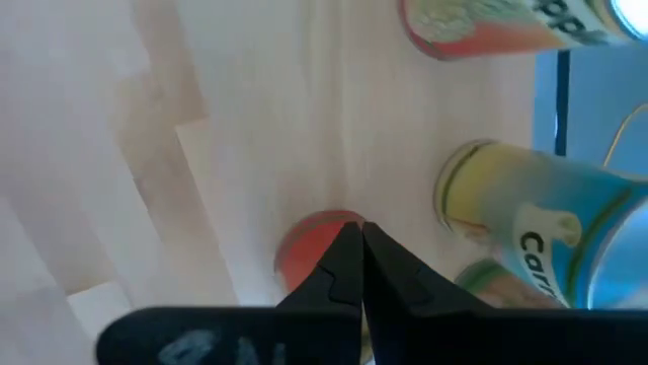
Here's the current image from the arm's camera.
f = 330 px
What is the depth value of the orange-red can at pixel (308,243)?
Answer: 18.7 centimetres.
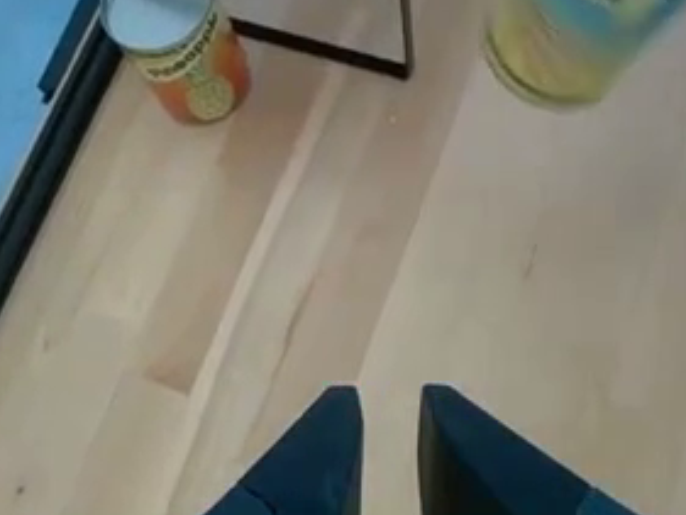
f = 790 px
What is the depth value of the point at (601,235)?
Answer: 48.8 centimetres.
